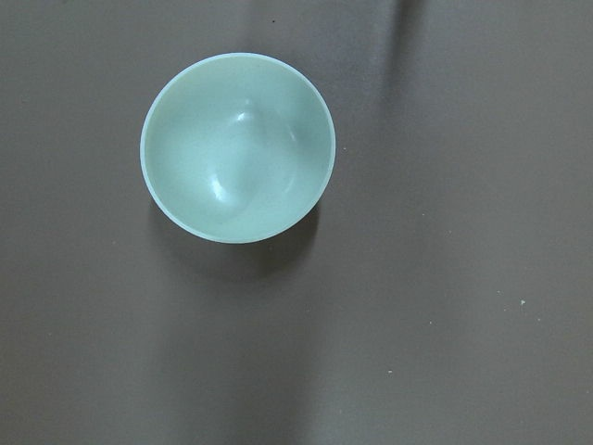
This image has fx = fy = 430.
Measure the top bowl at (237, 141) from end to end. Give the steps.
True size ≈ 13.5 cm
Opposite edges: (140, 147), (334, 147)
Size in pixels = 334 - 140 = 194 px
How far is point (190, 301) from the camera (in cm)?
34.0
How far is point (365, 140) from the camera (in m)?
0.351
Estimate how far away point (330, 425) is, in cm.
32.6
